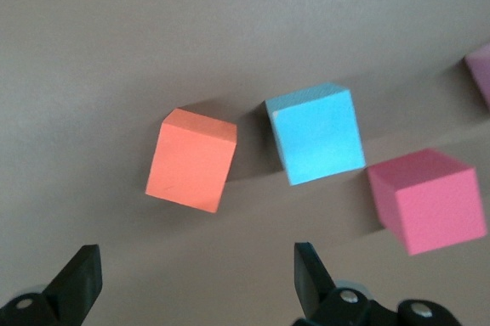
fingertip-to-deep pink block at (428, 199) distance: 7.6 inches
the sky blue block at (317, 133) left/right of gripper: right
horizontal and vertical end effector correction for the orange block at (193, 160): 0.3 inches to the left, 1.0 inches up
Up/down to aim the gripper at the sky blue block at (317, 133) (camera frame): up
